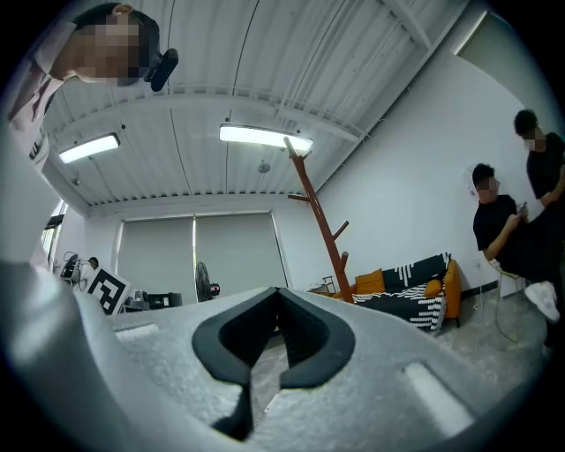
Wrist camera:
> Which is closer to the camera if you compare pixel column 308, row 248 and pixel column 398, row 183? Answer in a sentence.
Pixel column 398, row 183 is nearer the lens.
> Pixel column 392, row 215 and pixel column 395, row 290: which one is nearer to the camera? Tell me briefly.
Should be pixel column 395, row 290.
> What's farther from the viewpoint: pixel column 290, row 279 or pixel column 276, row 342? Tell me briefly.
Looks like pixel column 290, row 279.
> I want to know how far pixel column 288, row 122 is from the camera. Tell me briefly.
5.1 feet, roughly.
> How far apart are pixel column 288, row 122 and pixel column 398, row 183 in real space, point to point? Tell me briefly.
5.7 feet or so.
